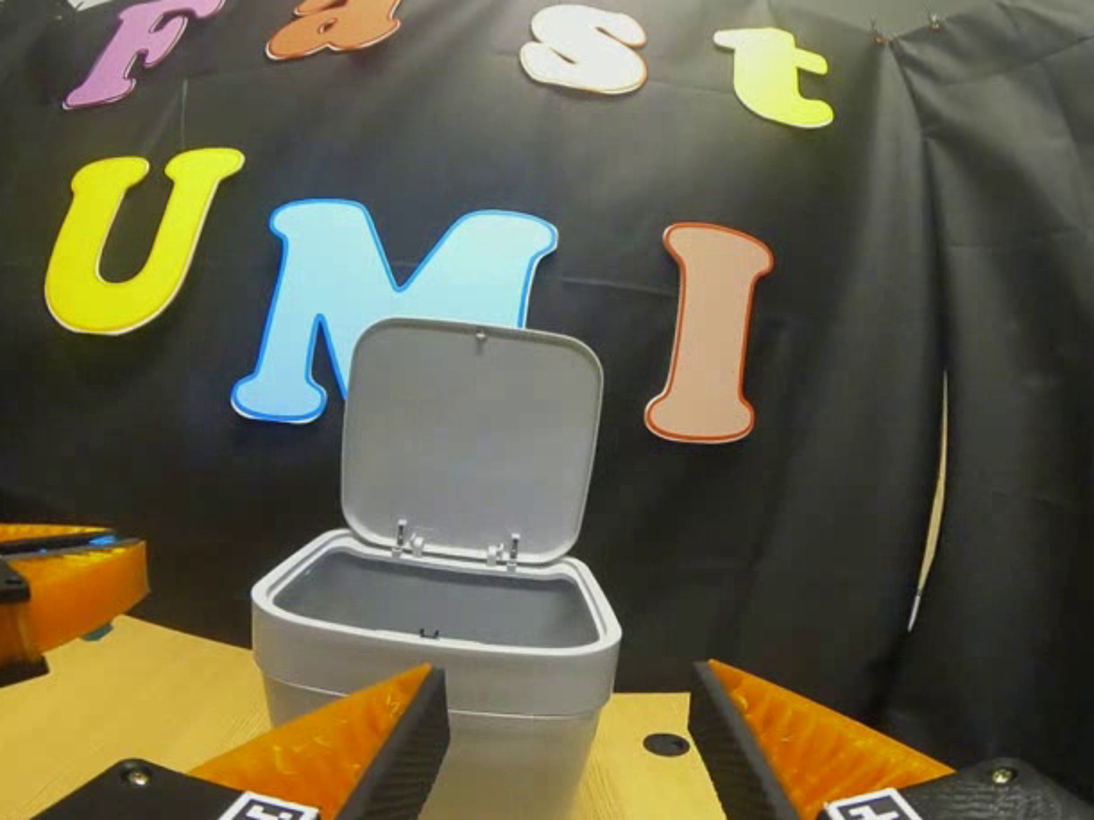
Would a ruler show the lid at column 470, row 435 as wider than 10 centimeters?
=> yes
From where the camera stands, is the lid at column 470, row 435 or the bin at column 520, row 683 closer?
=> bin
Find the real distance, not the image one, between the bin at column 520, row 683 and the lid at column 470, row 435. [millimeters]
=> 237
